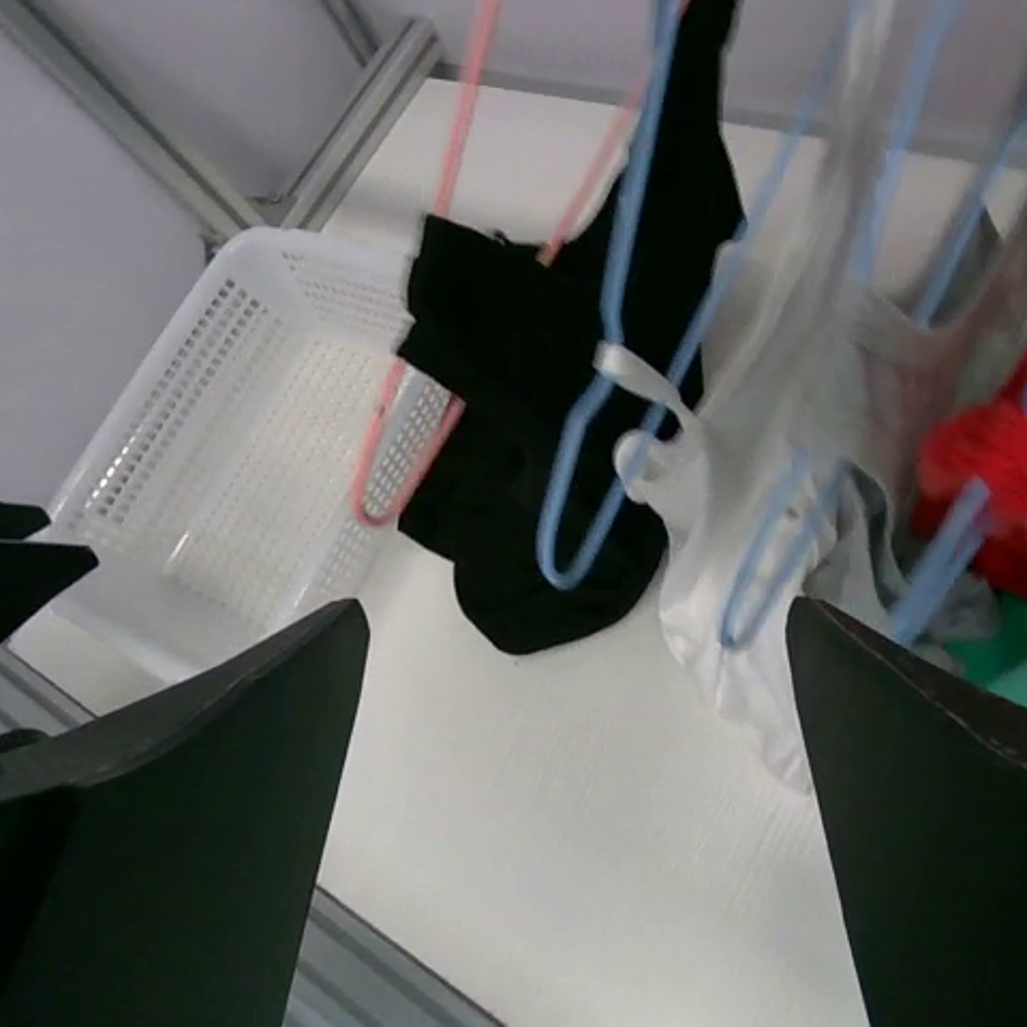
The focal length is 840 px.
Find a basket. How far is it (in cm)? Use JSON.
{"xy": [204, 493], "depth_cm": 74.2}
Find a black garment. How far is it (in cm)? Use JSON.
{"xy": [503, 332], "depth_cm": 32.7}
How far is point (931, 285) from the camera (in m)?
0.29
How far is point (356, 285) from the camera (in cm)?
68.6
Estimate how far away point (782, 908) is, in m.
0.50
